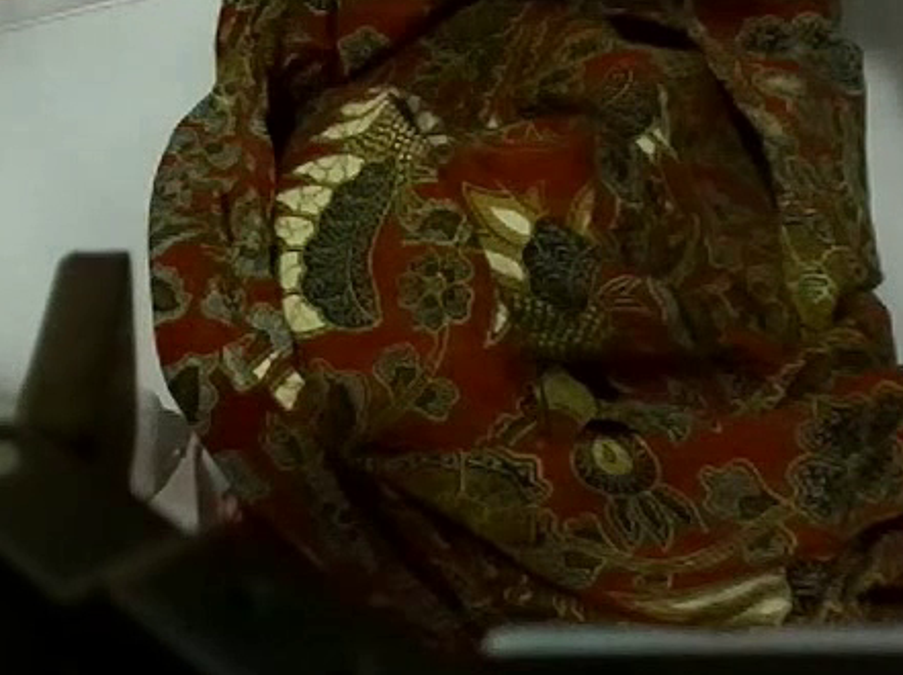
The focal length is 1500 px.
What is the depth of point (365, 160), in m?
0.665
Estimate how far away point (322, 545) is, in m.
0.602
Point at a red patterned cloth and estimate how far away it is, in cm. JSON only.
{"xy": [545, 389], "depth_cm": 56.1}
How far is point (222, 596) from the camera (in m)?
0.093
